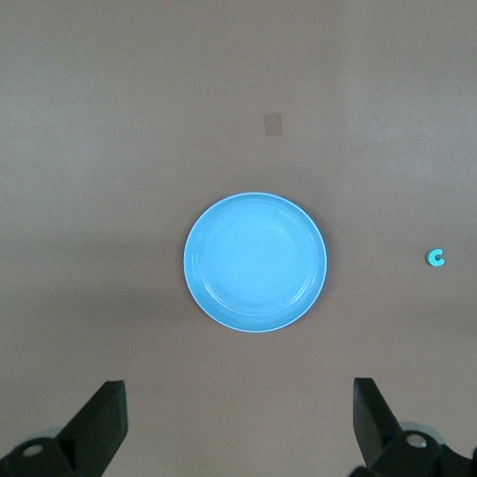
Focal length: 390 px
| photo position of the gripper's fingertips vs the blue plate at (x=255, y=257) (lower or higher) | lower |
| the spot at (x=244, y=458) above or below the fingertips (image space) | below |
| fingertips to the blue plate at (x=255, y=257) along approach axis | 391 mm |
